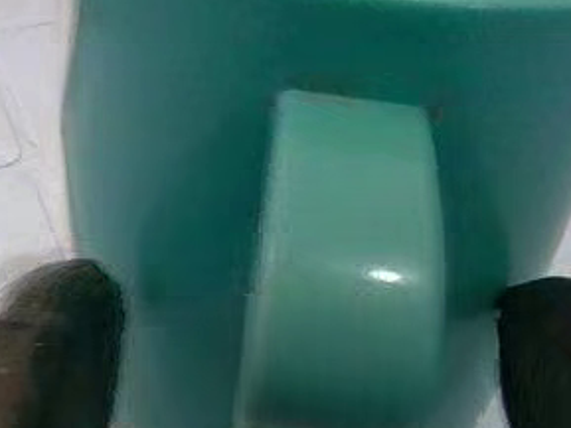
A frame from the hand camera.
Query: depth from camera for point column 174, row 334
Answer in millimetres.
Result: 104 mm
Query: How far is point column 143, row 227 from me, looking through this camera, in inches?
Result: 3.9 in
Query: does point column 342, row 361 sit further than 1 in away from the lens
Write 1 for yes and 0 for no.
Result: 1
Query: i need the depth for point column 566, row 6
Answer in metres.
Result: 0.084 m
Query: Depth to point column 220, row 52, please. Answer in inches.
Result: 3.2 in
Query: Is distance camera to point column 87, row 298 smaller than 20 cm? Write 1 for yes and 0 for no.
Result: 1
